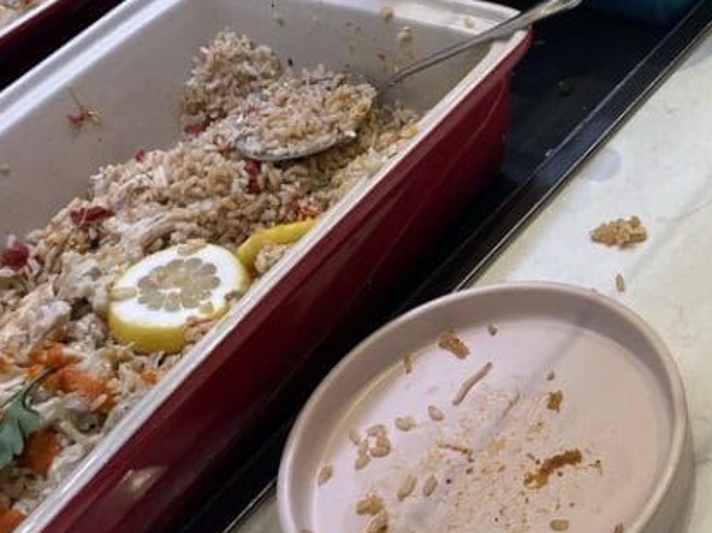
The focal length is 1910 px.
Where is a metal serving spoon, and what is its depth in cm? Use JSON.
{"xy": [475, 42], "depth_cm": 93.7}
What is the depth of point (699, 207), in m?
0.941
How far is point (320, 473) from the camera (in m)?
0.838
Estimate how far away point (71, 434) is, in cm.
84.5
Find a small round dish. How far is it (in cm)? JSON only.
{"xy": [485, 470], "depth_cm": 83.0}
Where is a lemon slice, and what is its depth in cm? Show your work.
Location: (172, 294)
Edge pixels: (109, 329), (238, 260)
Apparent size = sqrt((238 - 109)**2 + (329 - 260)**2) = 146 px
True size ~ 6.8 cm
Distance from the camera = focal length * true size / apparent size = 1910 * 6.8 / 146 = 89.0 cm
